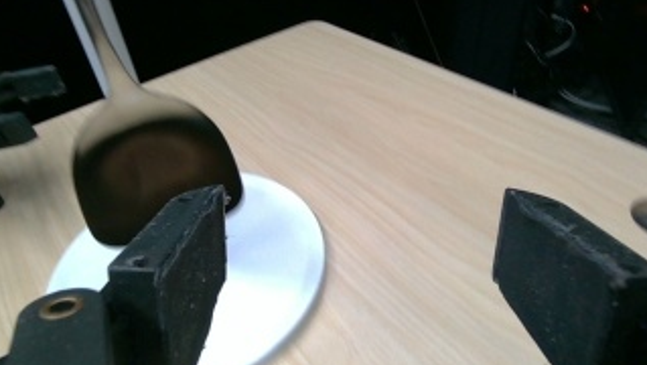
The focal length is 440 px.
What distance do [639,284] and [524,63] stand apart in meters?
1.52

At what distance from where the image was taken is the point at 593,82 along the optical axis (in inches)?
65.09

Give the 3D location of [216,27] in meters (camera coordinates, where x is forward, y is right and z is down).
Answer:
(1.050, -0.257, -0.372)

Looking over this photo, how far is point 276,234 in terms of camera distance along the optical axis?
35.4 cm

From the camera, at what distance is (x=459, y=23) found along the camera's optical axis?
4.401 feet

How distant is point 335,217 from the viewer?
37.9 cm

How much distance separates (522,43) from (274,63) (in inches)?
39.22

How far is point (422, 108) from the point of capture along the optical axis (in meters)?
0.50

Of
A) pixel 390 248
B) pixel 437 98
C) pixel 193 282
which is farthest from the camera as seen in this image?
pixel 437 98

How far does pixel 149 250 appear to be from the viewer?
70 mm

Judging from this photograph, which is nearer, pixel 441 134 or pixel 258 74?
pixel 441 134

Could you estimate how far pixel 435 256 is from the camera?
34.1 cm

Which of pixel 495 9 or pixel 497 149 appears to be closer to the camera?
pixel 497 149

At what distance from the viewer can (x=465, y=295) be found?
0.31 metres

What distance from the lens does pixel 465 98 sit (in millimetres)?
506

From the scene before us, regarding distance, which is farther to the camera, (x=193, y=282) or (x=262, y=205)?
(x=262, y=205)

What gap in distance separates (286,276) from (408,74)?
0.34 m

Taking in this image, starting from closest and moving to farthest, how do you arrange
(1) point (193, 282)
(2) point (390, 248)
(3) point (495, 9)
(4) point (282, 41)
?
(1) point (193, 282) < (2) point (390, 248) < (4) point (282, 41) < (3) point (495, 9)

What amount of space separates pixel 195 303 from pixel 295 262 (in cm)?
25.4

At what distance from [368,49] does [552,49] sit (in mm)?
1144

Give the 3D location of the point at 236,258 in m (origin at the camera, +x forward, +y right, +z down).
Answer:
(0.339, -0.067, 0.058)

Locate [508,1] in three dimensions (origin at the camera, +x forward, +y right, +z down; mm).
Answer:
(1212, 507, -500)

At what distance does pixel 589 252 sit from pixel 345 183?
34.1 cm
